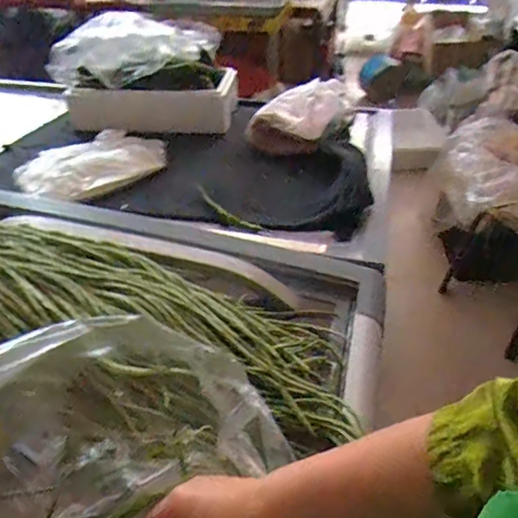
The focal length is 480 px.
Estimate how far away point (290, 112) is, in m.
1.107
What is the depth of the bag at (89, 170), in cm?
105.3
